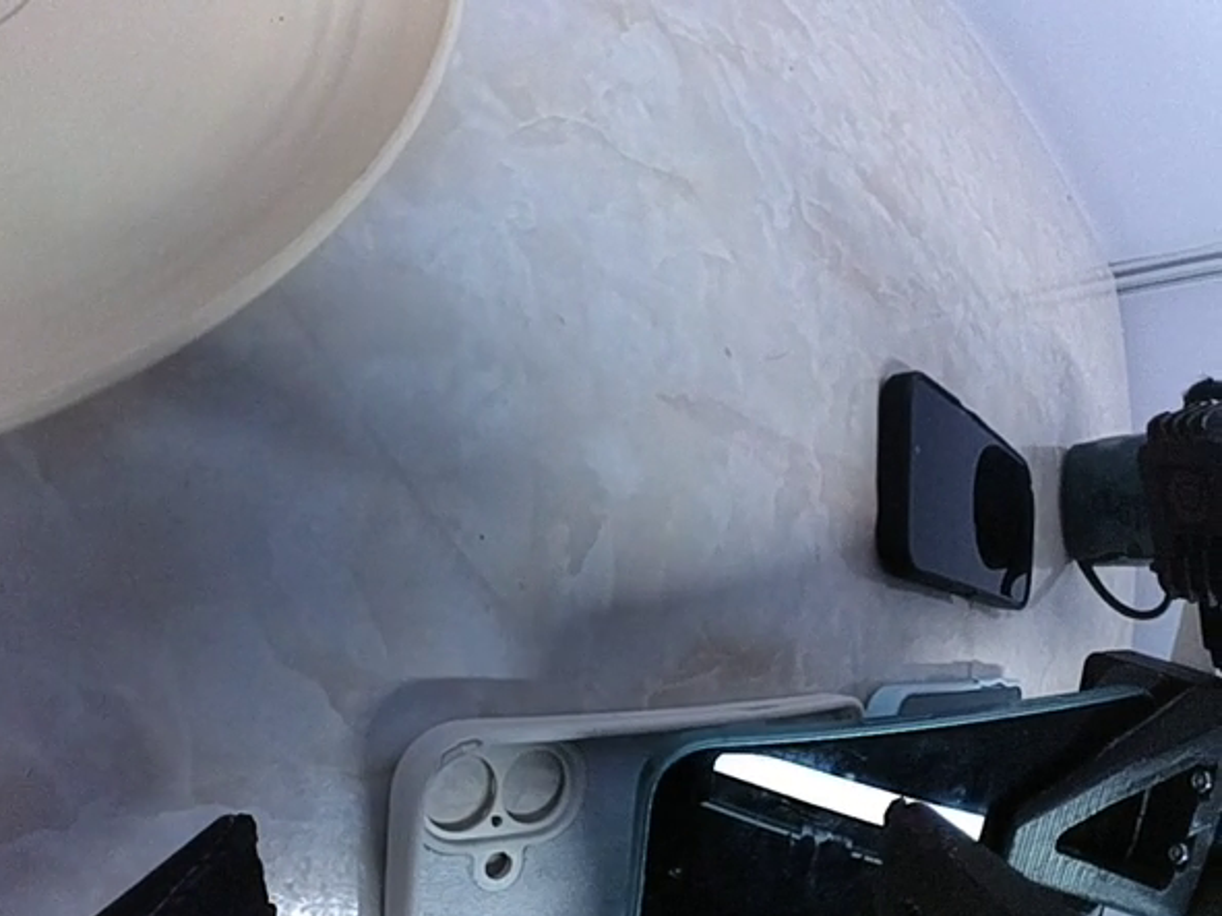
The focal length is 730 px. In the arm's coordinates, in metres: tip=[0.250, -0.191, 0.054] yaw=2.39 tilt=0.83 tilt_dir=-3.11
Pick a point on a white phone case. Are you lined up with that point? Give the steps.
White phone case: pixel (511, 807)
Going straight down, the gripper lands at: (423, 783)
Gap right in the image ≈ 0.020 m
Gap up in the image ≈ -0.010 m
Image right, in the arm's axes = (cos(yaw), sin(yaw)) = (cos(2.39), sin(2.39)) = (-0.731, 0.683)
Image up, in the arm's axes = (-sin(yaw), cos(yaw)) = (-0.683, -0.731)
Move = gap right · image right + gap up · image up = 0.020 · (-0.731, 0.683) + (-0.010) · (-0.683, -0.731) = (-0.008, 0.021) m
Goal = tip + move = (0.250, -0.191) + (-0.008, 0.021) = (0.242, -0.170) m
Length of the move = √((-0.008)² + 0.021²) = 0.022 m
Lined up (within 0.02 m)? 0.022 ≥ 0.02, so no
